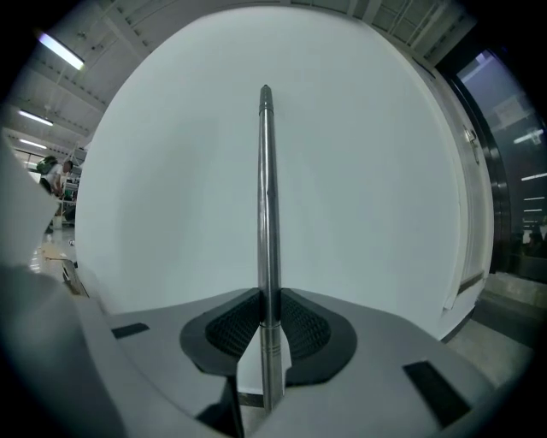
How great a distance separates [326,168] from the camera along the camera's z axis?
17.2cm

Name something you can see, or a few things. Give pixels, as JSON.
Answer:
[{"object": "handle", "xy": [266, 206]}]

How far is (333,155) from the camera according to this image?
0.576 feet

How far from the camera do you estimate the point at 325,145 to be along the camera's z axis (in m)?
0.178
